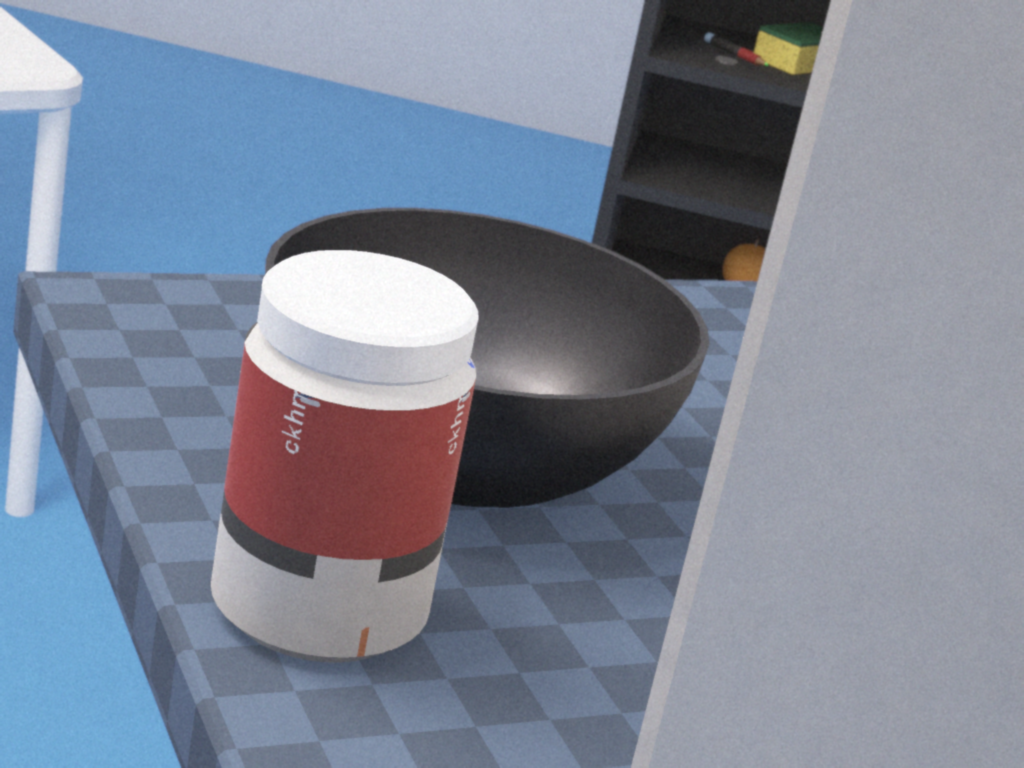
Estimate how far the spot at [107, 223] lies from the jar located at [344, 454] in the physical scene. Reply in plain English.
Around 2.21 meters.

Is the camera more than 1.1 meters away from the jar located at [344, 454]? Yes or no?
no

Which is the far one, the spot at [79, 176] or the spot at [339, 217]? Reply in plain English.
Farther: the spot at [79, 176]

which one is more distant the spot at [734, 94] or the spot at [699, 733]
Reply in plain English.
The farther one is the spot at [734, 94].

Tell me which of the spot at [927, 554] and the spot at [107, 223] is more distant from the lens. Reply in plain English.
The spot at [107, 223] is farther.

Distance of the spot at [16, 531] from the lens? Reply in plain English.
I'd say 1.92 meters.

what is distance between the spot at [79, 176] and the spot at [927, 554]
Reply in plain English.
Around 2.61 meters.

